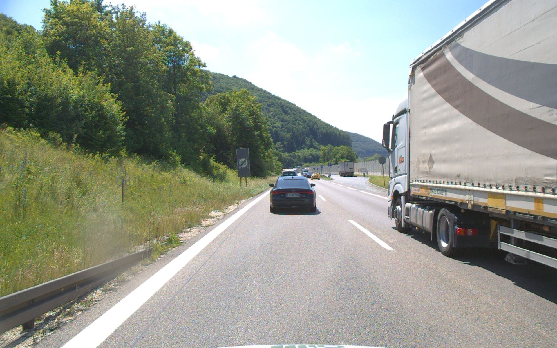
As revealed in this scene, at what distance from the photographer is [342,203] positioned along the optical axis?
993 inches

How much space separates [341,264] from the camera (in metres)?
8.03

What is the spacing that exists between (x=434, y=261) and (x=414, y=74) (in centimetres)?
478

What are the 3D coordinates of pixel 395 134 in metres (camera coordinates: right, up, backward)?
(3.16, 0.97, -13.18)

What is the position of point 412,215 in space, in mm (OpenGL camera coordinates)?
(3140, -1034, -11387)

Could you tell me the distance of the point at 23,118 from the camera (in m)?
24.2

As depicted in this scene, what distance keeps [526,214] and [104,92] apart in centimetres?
2741

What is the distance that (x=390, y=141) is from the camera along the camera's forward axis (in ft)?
42.7

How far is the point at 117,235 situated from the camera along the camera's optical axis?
1055 centimetres

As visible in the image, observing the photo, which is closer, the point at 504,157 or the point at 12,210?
the point at 504,157

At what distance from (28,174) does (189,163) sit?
27776 mm

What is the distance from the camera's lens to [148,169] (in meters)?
29.3

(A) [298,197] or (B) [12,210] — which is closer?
(B) [12,210]

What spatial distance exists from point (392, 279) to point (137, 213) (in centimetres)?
1195

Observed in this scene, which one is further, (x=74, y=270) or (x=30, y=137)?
(x=30, y=137)

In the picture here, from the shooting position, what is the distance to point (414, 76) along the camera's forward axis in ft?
37.1

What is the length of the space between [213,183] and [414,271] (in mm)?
31047

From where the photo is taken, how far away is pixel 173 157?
3817 cm

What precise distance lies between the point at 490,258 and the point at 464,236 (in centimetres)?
55

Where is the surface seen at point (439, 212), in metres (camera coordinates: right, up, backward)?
(3.19, -0.79, -9.52)

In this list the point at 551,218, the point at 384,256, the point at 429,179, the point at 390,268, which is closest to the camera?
the point at 551,218

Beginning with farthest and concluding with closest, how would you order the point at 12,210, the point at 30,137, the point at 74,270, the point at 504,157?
the point at 30,137, the point at 12,210, the point at 504,157, the point at 74,270

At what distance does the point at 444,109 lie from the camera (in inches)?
355
